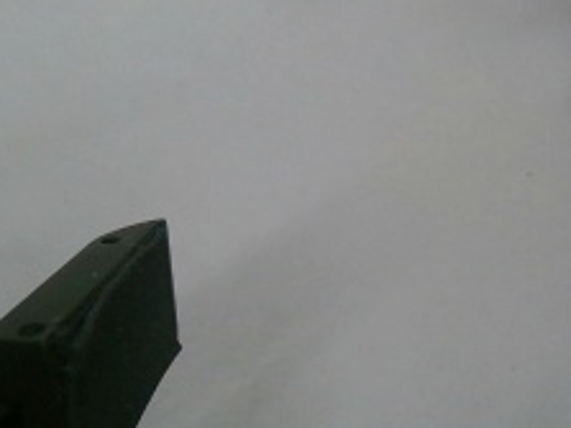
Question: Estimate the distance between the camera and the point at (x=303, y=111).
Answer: The camera is separated from the point at (x=303, y=111) by 23.2 cm.

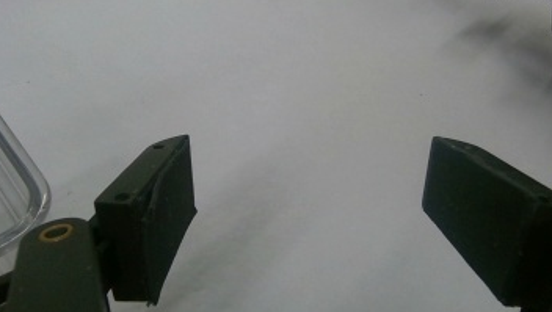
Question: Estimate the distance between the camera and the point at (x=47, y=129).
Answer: The camera is separated from the point at (x=47, y=129) by 15.5 cm.

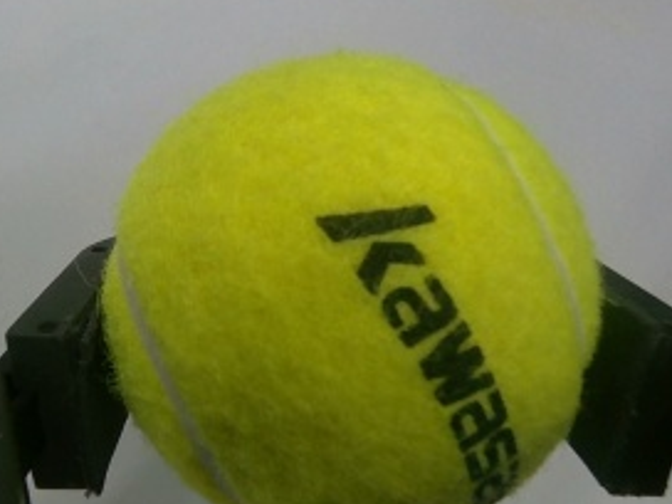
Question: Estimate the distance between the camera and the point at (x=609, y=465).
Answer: The camera is separated from the point at (x=609, y=465) by 8.2 cm.

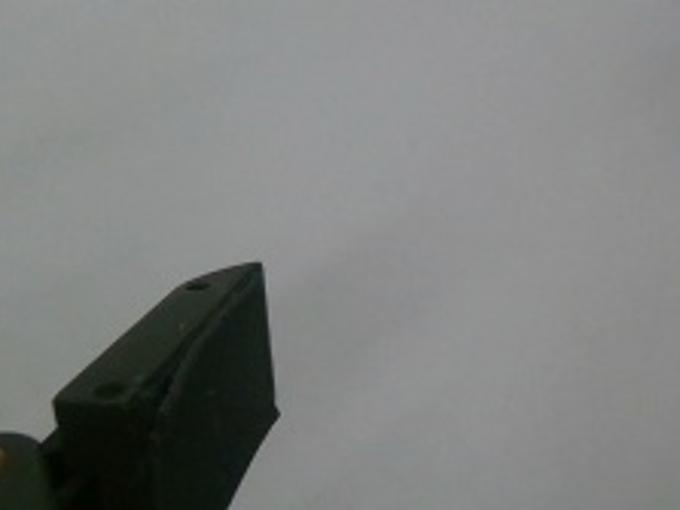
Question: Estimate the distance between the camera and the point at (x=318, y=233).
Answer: The camera is separated from the point at (x=318, y=233) by 22.0 cm.

